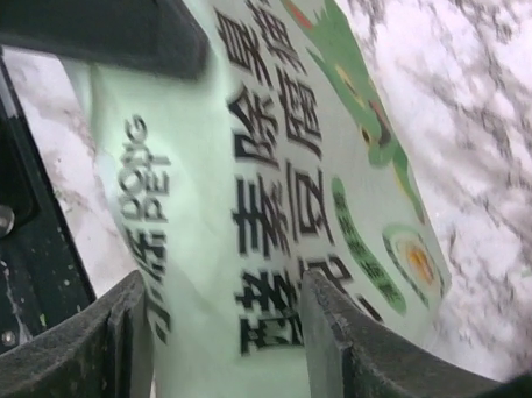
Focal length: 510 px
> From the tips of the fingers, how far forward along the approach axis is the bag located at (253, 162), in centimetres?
2
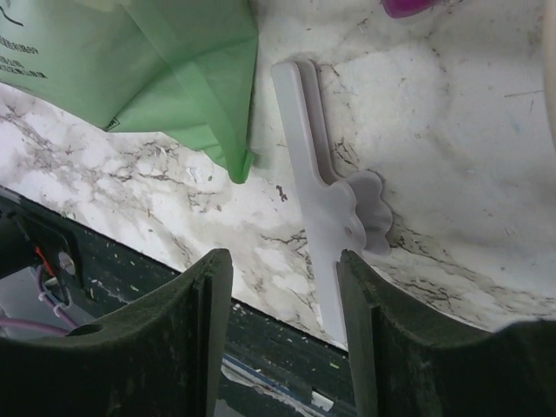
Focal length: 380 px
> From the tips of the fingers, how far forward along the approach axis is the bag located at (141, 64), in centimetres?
5
